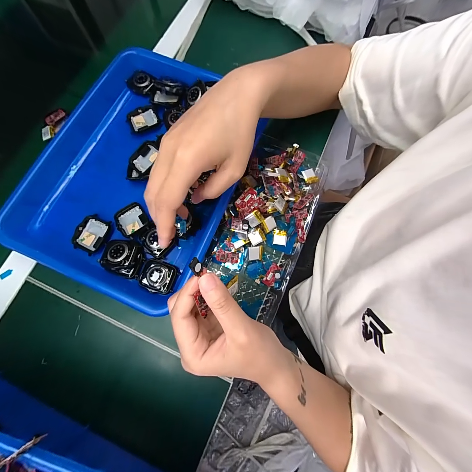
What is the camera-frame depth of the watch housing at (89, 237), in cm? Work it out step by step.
Edges: (96, 214), (77, 248)
Real size across the view ~ 4.9 cm
Size in the image = sqrt((96 - 77)**2 + (248 - 214)**2) = 39 px
Focal length ~ 210 px
Depth = focal length * real size / size in the image = 210 * 4.9 / 39 = 26.4 cm
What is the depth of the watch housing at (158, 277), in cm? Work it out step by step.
Edges: (142, 270), (174, 283)
Real size across the view ~ 4.2 cm
Size in the image = sqrt((174 - 142)**2 + (283 - 270)**2) = 35 px
Depth = focal length * real size / size in the image = 210 * 4.2 / 35 = 25.2 cm
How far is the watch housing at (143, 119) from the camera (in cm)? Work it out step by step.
Edges: (130, 125), (156, 113)
Real size across the view ~ 4.3 cm
Size in the image = sqrt((156 - 130)**2 + (125 - 113)**2) = 29 px
Depth = focal length * real size / size in the image = 210 * 4.3 / 29 = 31.1 cm
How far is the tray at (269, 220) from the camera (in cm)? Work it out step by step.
Edges: (297, 143), (235, 299)
Real size across the view ~ 22.0 cm
Size in the image = sqrt((297 - 235)**2 + (299 - 143)**2) = 168 px
Depth = focal length * real size / size in the image = 210 * 22.0 / 168 = 27.5 cm
